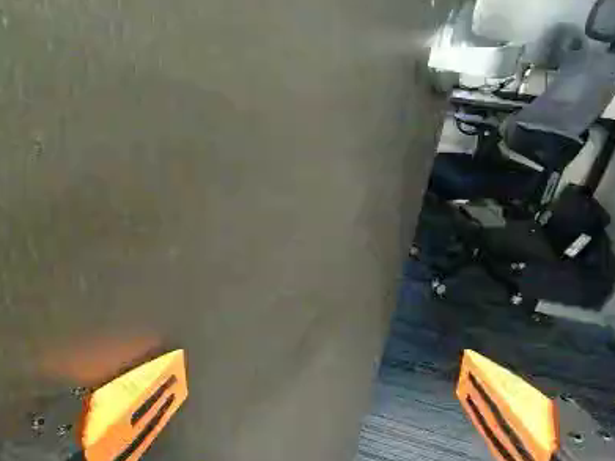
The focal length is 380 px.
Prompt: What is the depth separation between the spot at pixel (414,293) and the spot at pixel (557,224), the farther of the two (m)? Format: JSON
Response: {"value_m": 0.63}

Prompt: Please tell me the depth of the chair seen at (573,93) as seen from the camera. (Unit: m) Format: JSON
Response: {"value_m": 1.58}

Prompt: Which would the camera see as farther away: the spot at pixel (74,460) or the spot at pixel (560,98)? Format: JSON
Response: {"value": "spot at pixel (560,98)"}

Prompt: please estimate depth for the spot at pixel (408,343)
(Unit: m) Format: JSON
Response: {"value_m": 1.43}

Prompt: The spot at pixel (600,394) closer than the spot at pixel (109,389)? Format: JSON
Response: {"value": false}

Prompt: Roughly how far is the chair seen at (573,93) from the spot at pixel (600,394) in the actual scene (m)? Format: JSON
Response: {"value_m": 1.18}

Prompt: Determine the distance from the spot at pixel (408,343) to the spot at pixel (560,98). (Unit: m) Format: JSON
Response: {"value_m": 1.21}

